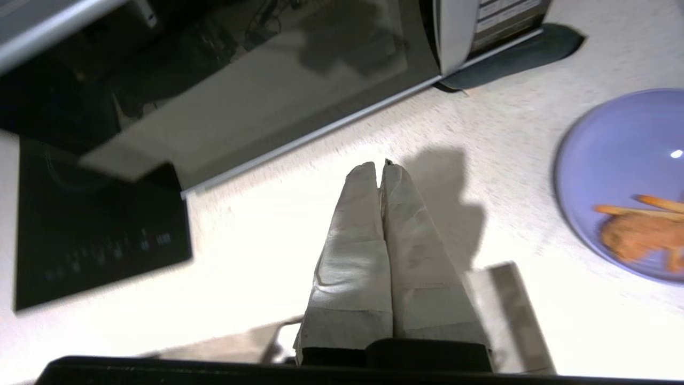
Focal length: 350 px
> I need to know which of the spot at (x=246, y=116) and the spot at (x=381, y=109) is farther from the camera. Return JSON.
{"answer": "spot at (x=381, y=109)"}
> Compute the depth of the spot at (x=324, y=125) in camera coordinates. (Unit: m) Return JSON.
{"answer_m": 0.424}
> How much farther from the camera is the spot at (x=318, y=146) than the spot at (x=150, y=156)? (Unit: m) Return JSON.
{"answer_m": 0.092}
> I'm checking: the spot at (x=459, y=100) further than 0.73 metres from the camera? Return JSON.
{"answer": false}
